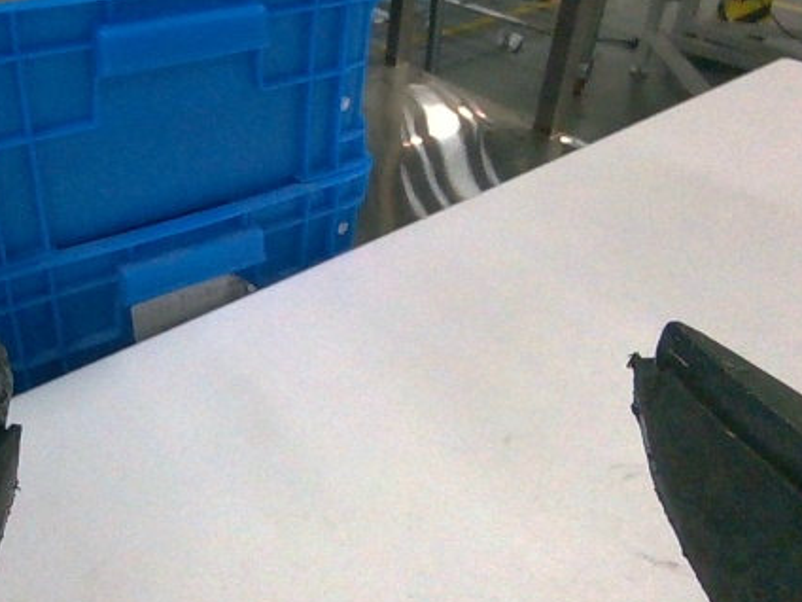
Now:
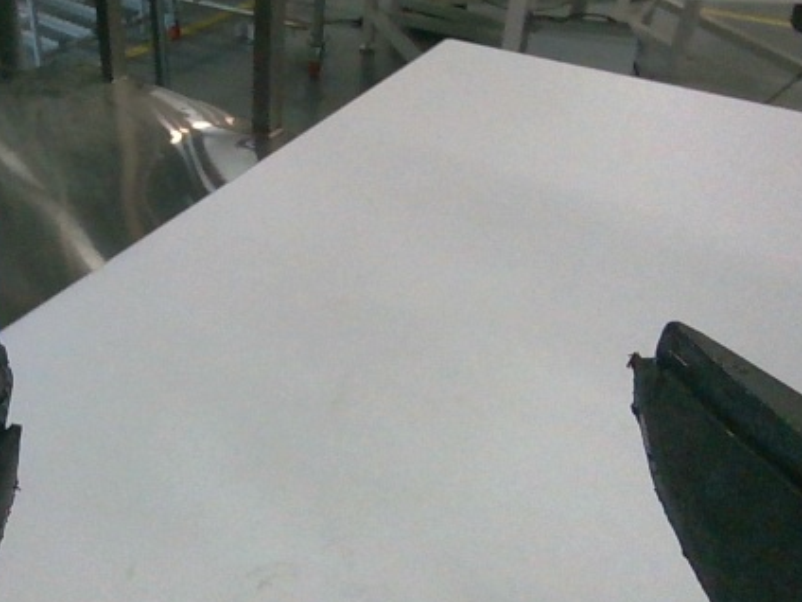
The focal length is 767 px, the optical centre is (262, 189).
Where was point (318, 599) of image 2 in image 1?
hidden
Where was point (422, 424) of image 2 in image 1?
hidden
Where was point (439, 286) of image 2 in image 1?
[785, 278]
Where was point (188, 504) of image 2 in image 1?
[553, 401]
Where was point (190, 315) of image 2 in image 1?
[536, 258]
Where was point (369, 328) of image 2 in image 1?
[713, 300]
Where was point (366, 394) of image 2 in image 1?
hidden
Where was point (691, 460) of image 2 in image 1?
on the gripper
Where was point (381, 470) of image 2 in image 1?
hidden
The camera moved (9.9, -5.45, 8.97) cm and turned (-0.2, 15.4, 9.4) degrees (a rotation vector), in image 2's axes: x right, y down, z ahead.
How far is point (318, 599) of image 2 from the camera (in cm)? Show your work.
In image 1: hidden, so can't triangulate
Depth by eye ~ 33.1 cm
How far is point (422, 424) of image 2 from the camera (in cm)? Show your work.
In image 1: hidden, so can't triangulate
Depth by eye ~ 41.9 cm
